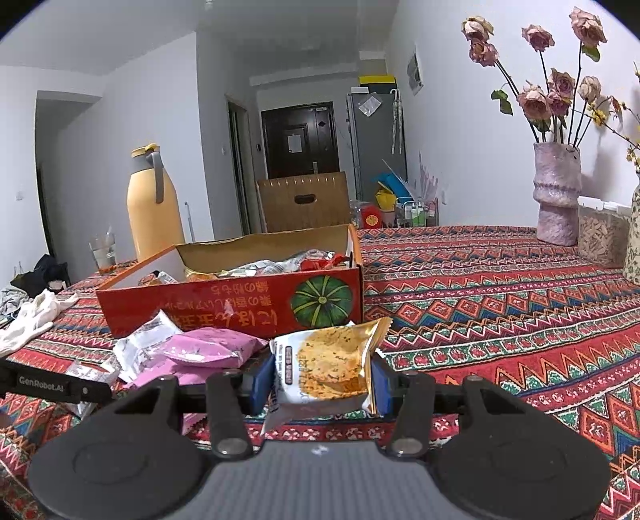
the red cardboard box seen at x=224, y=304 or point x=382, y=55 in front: red cardboard box seen at x=224, y=304
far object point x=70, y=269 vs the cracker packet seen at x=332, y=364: point x=70, y=269
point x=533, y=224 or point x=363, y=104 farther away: point x=363, y=104
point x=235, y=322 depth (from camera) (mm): 297
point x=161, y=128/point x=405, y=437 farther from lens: point x=161, y=128
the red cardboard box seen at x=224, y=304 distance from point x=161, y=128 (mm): 3112
